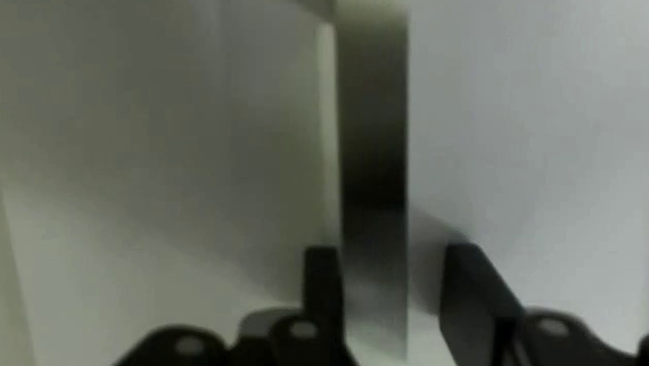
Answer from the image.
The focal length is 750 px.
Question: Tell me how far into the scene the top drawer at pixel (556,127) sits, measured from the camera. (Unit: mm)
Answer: 162 millimeters

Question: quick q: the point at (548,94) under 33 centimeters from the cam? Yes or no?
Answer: yes

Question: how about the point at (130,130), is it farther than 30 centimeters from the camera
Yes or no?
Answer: no

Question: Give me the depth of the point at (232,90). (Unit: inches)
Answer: 6.2 inches

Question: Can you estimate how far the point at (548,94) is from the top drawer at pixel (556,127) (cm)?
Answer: 0.8 centimeters

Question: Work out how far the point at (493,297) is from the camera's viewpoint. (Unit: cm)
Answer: 14.7 centimeters

